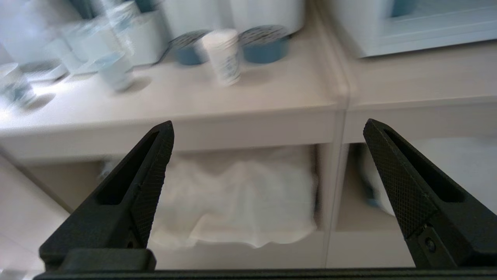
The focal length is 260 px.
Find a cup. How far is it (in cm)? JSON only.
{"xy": [113, 64], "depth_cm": 57.7}
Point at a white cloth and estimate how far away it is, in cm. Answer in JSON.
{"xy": [237, 195], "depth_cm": 79.8}
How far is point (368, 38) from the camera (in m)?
0.52
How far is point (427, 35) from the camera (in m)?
0.52
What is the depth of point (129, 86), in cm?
63.0
